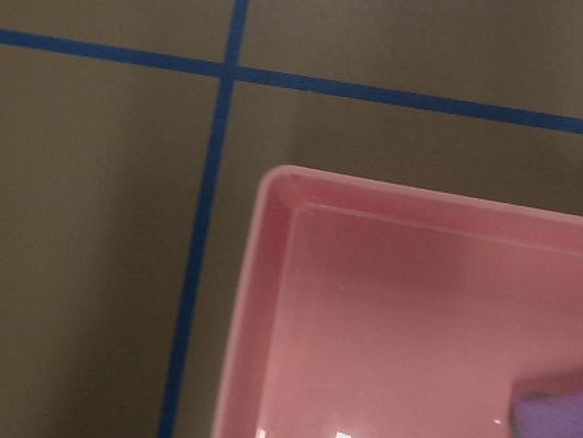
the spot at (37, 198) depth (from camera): 16.4 inches.
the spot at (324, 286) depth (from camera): 15.6 inches.
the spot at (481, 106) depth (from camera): 15.7 inches.
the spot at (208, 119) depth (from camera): 16.2 inches.
